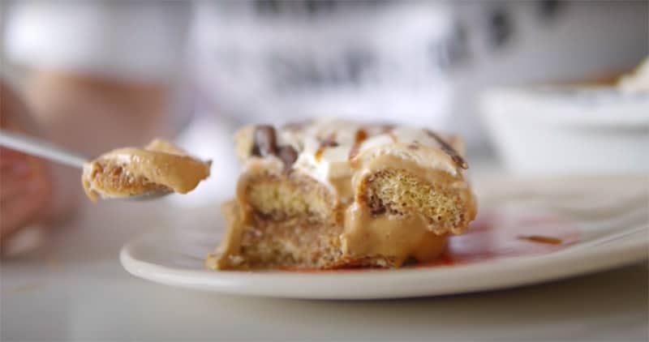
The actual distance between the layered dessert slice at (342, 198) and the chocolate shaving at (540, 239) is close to 0.067 m.
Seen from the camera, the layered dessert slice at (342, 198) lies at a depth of 0.325 m.
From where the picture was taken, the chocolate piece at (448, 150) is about 0.315 m away.
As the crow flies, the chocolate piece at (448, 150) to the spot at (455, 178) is 0.012 m.
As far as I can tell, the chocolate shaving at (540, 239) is 0.332 m from the camera.
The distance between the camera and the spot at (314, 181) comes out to 0.335 m.
